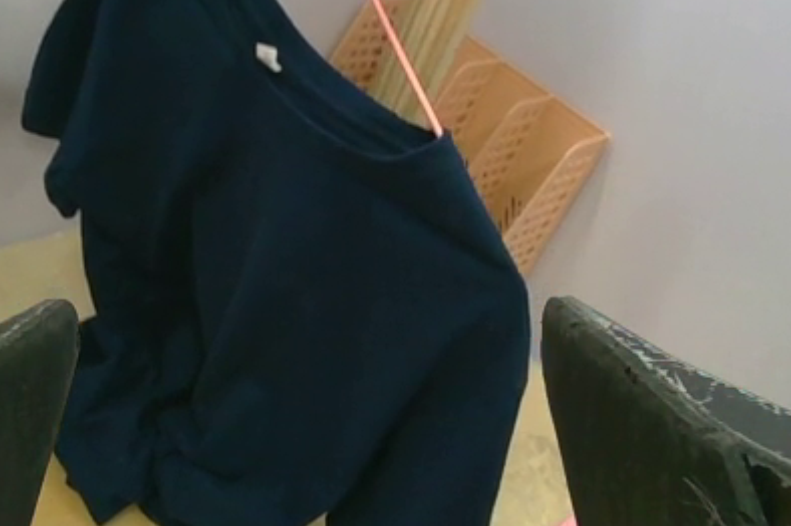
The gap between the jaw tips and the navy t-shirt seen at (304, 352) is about 393 millimeters.
